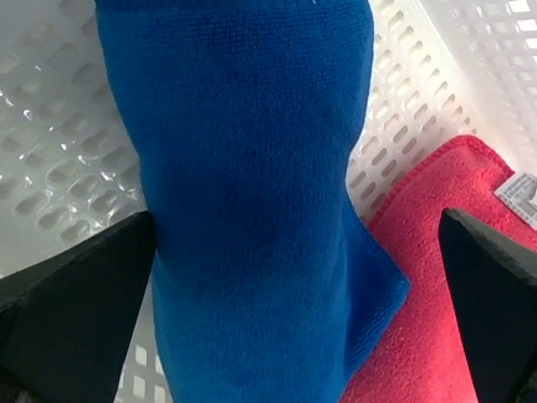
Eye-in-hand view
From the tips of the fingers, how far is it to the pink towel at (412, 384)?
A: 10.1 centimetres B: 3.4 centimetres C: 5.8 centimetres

A

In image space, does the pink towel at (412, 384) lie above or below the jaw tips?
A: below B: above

A

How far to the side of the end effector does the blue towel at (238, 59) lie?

1.3 centimetres to the left.

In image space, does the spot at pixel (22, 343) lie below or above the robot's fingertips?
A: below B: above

A

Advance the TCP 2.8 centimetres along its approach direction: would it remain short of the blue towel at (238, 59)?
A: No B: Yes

A

